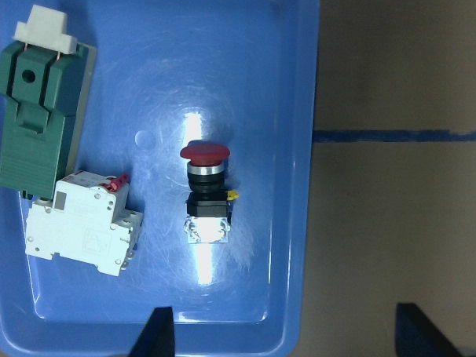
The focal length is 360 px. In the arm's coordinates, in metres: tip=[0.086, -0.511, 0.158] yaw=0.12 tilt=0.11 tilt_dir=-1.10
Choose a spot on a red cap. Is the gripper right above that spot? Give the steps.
Red cap: pixel (203, 154)
Where the gripper would land: (261, 209)
Error right in the picture ≈ -0.045 m
Error up in the picture ≈ 0.054 m
Picture right, in the arm's axes = (cos(yaw), sin(yaw)) = (cos(0.12), sin(0.12)) = (0.993, 0.120)
Picture up, in the arm's axes = (-sin(yaw), cos(yaw)) = (-0.120, 0.993)
Move = error right · picture right + error up · picture up = -0.045 · (0.993, 0.120) + 0.054 · (-0.120, 0.993) = (-0.051, 0.048) m
Target = tip + move = (0.086, -0.511) + (-0.051, 0.048) = (0.035, -0.463) m
Length of the move = √((-0.051)² + 0.048²) = 0.070 m
Lined up (within 0.02 m)? 0.070 ≥ 0.02, so no
